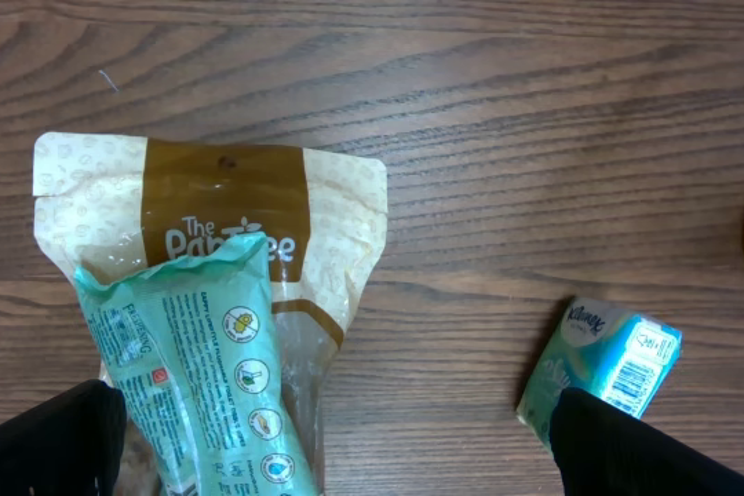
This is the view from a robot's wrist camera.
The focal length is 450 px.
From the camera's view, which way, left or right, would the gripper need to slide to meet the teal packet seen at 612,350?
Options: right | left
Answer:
right
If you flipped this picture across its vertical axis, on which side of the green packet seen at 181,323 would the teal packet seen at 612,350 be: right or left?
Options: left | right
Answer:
left
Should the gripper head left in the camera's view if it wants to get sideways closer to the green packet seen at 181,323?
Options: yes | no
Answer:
yes
